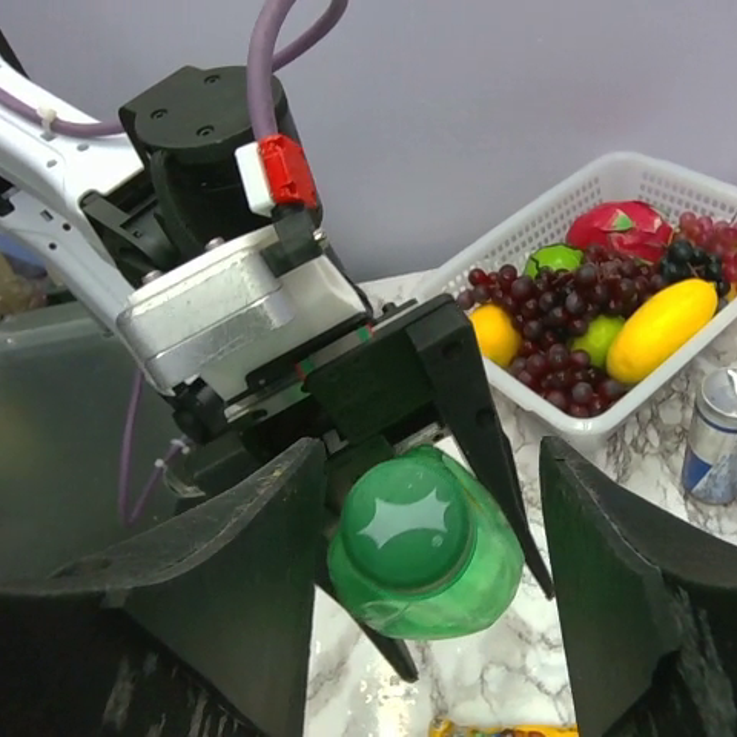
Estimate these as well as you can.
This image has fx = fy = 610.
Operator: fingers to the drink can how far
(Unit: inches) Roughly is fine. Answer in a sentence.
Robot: Measured at the fingertips, my distance to the drink can is 14 inches.
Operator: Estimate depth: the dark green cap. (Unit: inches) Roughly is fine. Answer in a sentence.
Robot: The distance from the camera to the dark green cap is 5 inches.
